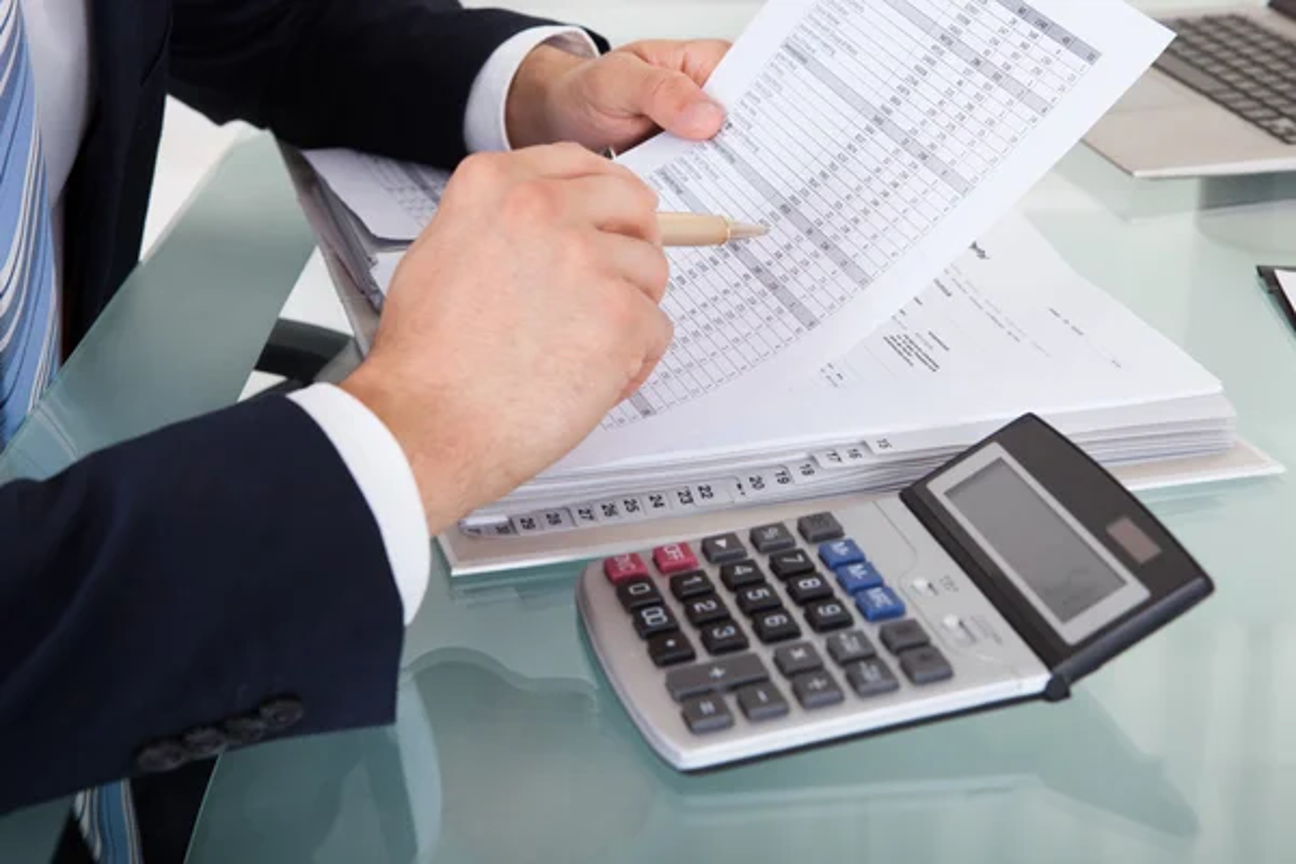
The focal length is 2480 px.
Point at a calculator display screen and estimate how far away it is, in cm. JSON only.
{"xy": [1035, 541], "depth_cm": 74.9}
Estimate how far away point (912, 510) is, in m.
0.779
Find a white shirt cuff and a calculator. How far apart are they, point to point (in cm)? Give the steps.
White shirt cuff: at (379, 484), depth: about 70.9 cm
Calculator: at (888, 605), depth: about 73.5 cm
Offset across the image: about 15.3 cm
Depth offset = 73.5 - 70.9 = 2.6 cm
Distance = sqrt(offset across the image^2 + depth offset^2) = sqrt(15.3^2 + 2.6^2) = 15.5 cm
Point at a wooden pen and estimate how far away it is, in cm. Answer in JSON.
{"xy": [703, 230], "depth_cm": 84.8}
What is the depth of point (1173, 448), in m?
0.844
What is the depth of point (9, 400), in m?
0.896
